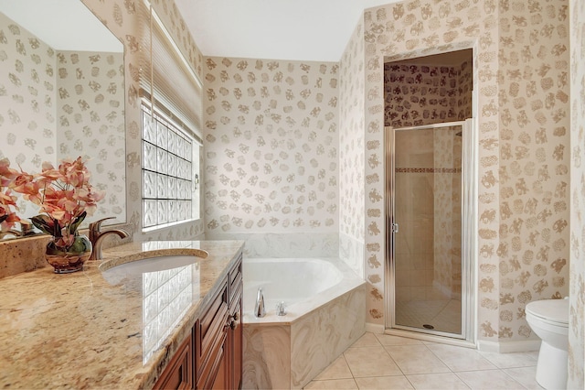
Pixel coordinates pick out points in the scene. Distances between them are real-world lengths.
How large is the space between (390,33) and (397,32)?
0.16 feet

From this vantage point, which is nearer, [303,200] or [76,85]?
[76,85]

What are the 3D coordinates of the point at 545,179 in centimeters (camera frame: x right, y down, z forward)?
(180, -11, 208)

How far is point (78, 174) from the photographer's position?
950 mm

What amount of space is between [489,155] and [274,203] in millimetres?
1939

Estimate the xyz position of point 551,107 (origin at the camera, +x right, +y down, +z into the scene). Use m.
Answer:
(1.84, -0.62, 2.07)

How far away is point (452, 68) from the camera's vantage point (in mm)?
3316

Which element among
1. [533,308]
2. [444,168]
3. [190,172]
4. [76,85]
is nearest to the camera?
[76,85]

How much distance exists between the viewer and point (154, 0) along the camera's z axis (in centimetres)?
185

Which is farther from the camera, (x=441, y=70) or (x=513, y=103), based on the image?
(x=441, y=70)

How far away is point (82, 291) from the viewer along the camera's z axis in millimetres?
747

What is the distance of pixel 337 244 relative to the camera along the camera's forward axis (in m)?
3.13

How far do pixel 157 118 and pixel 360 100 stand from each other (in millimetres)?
1591

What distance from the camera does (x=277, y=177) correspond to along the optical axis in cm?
311

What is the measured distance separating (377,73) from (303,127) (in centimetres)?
100

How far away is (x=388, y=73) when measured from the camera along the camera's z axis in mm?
3361

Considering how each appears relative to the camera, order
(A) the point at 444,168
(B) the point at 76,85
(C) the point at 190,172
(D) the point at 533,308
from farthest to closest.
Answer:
(C) the point at 190,172 → (A) the point at 444,168 → (D) the point at 533,308 → (B) the point at 76,85

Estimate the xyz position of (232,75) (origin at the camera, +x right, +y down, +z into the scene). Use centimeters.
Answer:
(-63, -126, 308)

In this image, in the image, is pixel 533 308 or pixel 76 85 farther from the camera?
pixel 533 308

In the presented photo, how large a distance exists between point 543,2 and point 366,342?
2.76m

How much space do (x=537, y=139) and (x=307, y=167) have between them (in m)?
1.90

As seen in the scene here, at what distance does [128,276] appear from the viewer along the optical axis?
2.92ft

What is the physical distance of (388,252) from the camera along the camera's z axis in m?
2.39
